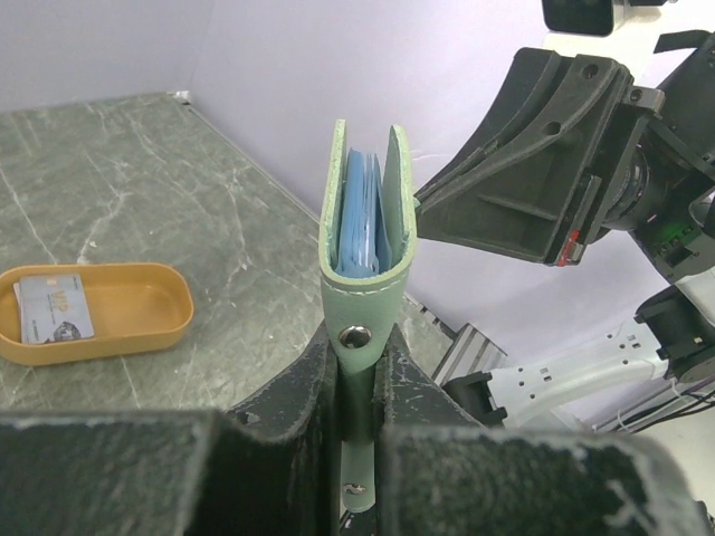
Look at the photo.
Need to know the nearer one: point (503, 482) or point (469, 96). Answer in a sentence.
From the camera's viewpoint, the closer of point (503, 482) and point (469, 96) is point (503, 482).
Along the viewing direction, how far away is point (99, 126)? A rough figure will do. Answer in a sentence.
Relative to the camera, point (99, 126) sits at a depth of 78 cm.
Say the depth of point (218, 294). A rough figure will do. Answer in a sentence.
The camera is separated from point (218, 294) by 67 cm.
what is distance between point (665, 365) and point (218, 294)
A rough figure will do. Answer in a sentence.
The vector from point (665, 365) to point (218, 294) has a length of 55 cm.
